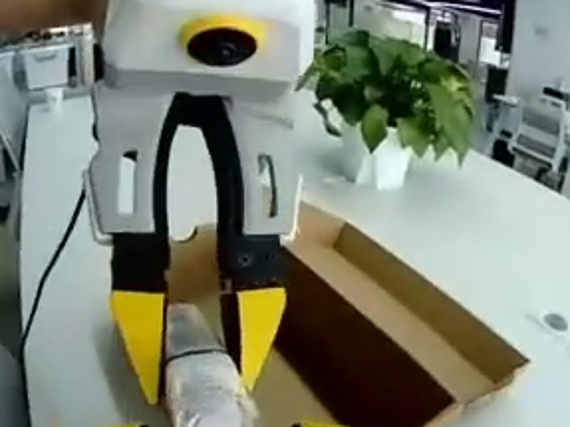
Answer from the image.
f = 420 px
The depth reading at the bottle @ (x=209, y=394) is thirteen centimetres.
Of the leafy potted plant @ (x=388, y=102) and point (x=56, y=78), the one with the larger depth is point (x=56, y=78).
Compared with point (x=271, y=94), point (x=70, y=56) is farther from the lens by one hundred ninety-four centimetres.
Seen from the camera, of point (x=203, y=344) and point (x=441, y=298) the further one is point (x=441, y=298).
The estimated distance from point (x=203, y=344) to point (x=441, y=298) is thirty-four centimetres.
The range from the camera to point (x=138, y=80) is fifteen centimetres.
